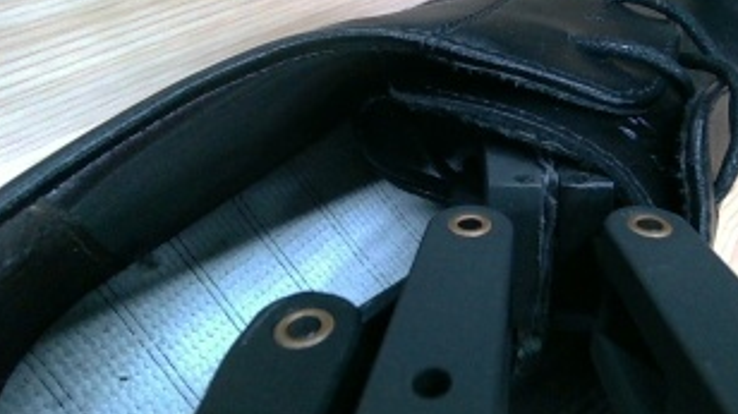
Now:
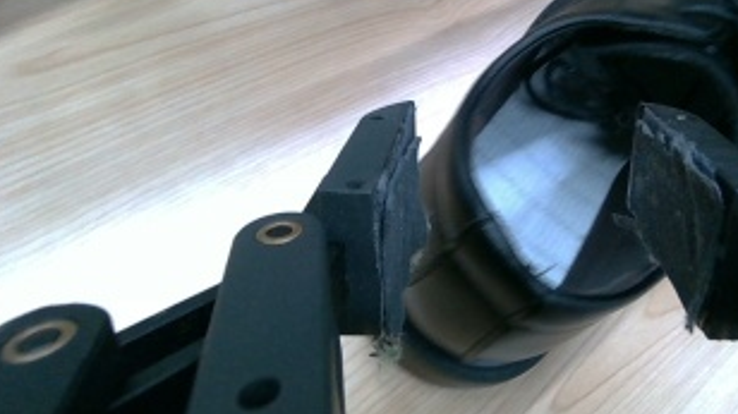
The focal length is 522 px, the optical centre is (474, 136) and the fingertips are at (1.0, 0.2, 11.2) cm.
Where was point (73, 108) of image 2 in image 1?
[40, 11]
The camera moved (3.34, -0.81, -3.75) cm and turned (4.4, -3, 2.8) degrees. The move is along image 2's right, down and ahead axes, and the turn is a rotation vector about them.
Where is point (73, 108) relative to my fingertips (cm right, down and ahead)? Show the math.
Match in image 1: (40, 11)
Lens distortion: small
With the camera's turn undone = (40, 11) rotated by (-4.4, 3, -2.8) degrees = (85, 76)
Disparity in y = 76 - 108 = -32 px
Pixels from centre = 76 - 136 = -60 px
Depth = (focal length * move down - pixels from centre * move ahead) / disparity = (522 * (-0.81) - (-60) * (-3.75)) / (-32) = (-422.82 - 225) / (-32) = -647.82 / (-32) = 20.2 cm
Right of the camera: about -15.7 cm
Down from the camera: about -1.1 cm
Offset = (right, down, depth) - fingertips = (-15.7, -1.1, 20.2) - (1.0, 0.2, 11.2) = (-16.7, -1.3, 9.0) cm
Is that point where the fingertips would close? no
